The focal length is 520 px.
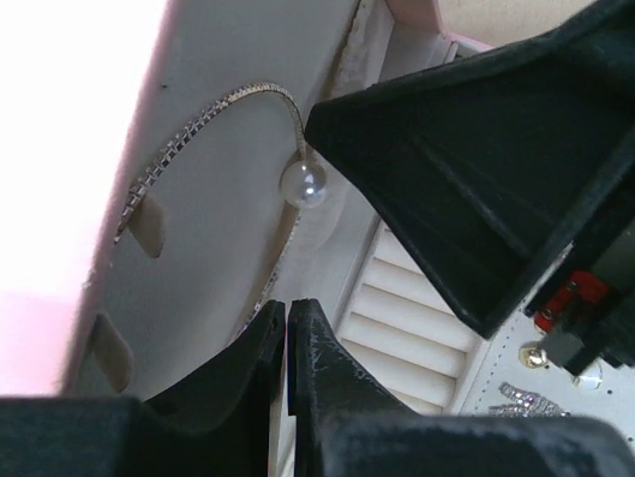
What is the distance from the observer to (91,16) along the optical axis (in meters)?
0.064

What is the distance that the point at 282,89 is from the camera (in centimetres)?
13.6

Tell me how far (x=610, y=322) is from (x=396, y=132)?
68 millimetres

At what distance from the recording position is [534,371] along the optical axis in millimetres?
304

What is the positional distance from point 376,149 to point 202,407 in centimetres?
9.0

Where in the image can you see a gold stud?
(531, 355)

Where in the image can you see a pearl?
(303,184)

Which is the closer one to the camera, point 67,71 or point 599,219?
point 67,71

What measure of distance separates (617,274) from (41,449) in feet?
0.330

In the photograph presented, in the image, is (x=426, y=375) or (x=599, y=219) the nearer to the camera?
(x=599, y=219)

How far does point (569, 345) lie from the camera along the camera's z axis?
0.104 m

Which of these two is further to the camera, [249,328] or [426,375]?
[426,375]

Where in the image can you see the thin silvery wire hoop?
[202,117]

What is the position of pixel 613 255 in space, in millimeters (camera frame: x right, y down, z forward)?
(57, 3, 98)

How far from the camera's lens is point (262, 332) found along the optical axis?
0.114 metres

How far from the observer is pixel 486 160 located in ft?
0.393

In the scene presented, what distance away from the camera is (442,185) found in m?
0.131

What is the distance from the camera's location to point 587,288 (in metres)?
0.104

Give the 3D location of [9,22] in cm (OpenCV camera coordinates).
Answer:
(-3.9, -2.8, 6.5)
